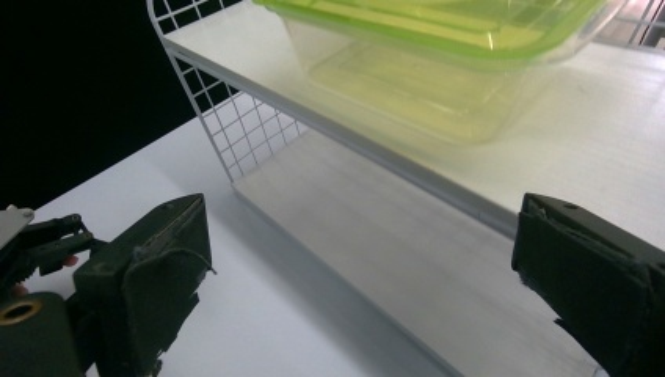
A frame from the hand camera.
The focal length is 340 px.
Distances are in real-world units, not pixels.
The Euclidean distance from the spot at pixel [405, 310] to the spot at pixel [162, 193] measures 34.9 cm.
The distance between the camera and the spot at pixel [366, 214] comes out to 36.9 cm.
The spot at pixel [366, 214] lies at a distance from the spot at pixel [278, 38] of about 19.5 cm.
The direct distance between the spot at pixel [516, 190] and the spot at pixel [297, 329] works out to 24.3 cm.
